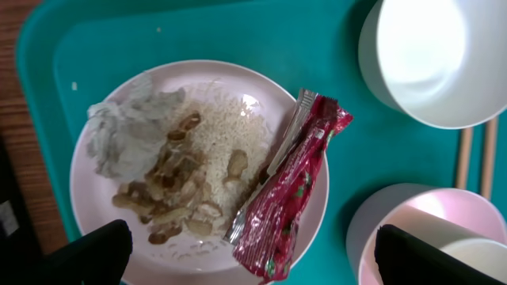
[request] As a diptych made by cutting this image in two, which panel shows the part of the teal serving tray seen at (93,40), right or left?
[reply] left
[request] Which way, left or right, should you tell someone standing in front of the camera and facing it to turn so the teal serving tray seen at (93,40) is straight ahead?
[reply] right
